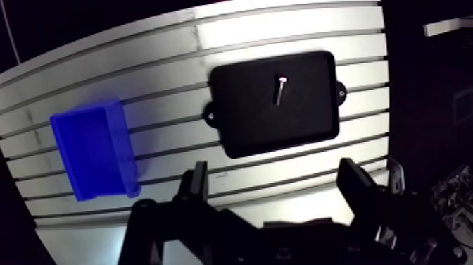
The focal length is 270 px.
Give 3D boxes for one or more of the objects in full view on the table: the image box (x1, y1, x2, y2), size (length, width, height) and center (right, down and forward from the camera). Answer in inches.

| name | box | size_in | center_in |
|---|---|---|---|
| blue plastic bin | [50, 100, 141, 201] | [6.5, 4.4, 3.0] | [-8.8, 1.2, 15.7] |

